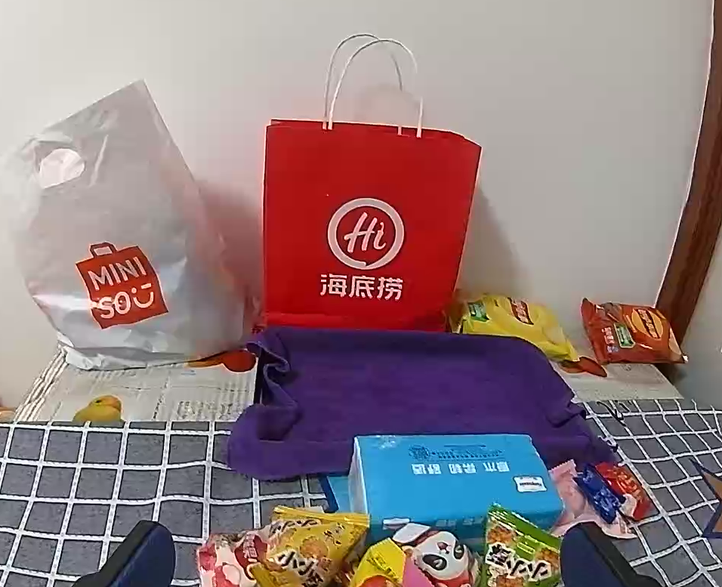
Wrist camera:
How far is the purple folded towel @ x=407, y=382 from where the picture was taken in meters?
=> The purple folded towel @ x=407, y=382 sits about 0.519 meters away.
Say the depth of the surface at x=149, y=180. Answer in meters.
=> It's roughly 0.413 meters from the lens.
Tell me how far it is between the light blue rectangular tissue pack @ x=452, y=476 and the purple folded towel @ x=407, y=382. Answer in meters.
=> roughly 0.205 meters
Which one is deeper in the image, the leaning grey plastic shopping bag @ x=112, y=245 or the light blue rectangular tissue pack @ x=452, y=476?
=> I think the leaning grey plastic shopping bag.
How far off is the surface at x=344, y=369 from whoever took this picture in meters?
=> 0.530 meters.
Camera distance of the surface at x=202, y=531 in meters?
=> That's 0.311 meters.
